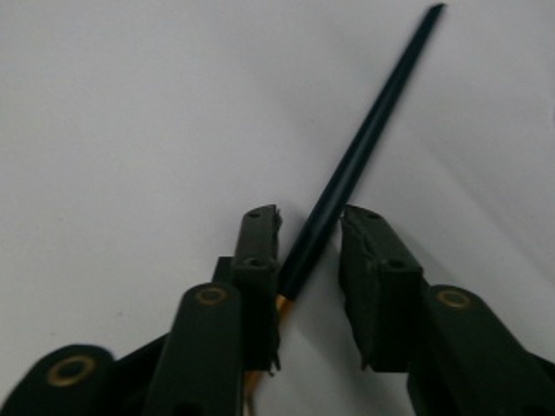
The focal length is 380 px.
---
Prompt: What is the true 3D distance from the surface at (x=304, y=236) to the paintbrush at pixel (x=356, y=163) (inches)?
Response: 1.1

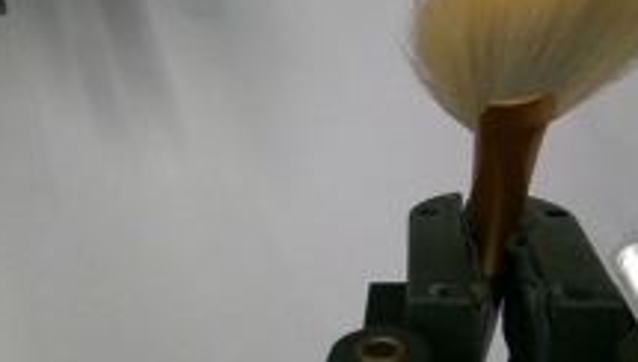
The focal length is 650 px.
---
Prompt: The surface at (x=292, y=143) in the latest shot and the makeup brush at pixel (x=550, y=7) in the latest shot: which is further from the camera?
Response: surface at (x=292, y=143) in the latest shot

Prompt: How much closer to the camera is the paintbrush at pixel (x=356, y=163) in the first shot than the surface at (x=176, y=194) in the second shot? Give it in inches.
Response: 8.4

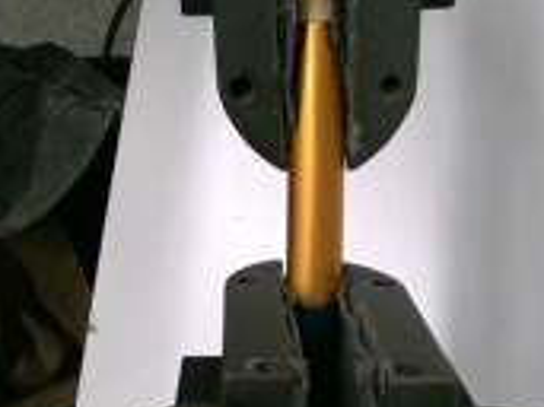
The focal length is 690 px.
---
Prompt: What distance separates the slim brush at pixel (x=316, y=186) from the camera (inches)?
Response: 3.6

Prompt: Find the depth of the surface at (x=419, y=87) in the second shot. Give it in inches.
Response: 12.7

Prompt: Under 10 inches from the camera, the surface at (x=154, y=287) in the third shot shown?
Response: Yes.

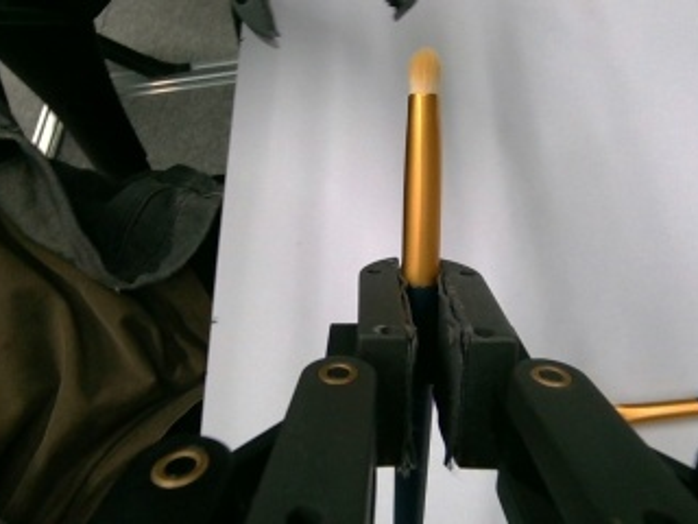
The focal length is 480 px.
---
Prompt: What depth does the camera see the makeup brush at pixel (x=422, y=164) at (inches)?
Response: 3.6

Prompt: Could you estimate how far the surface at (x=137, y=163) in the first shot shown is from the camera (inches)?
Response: 4.9

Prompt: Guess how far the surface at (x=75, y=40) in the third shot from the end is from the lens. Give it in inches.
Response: 15.1

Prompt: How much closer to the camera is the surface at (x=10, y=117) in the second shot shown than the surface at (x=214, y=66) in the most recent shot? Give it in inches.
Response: 32.5

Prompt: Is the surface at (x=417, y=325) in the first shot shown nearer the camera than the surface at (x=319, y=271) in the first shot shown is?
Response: Yes.

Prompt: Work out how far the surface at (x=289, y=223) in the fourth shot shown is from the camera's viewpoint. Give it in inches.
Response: 10.3

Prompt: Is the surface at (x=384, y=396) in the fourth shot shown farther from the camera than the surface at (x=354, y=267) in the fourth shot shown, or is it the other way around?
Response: surface at (x=354, y=267) in the fourth shot shown

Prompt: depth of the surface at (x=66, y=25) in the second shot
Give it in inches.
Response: 15.3

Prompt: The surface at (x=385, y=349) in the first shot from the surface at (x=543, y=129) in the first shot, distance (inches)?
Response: 3.6

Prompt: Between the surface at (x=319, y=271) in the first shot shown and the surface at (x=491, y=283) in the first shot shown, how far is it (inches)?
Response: 1.9

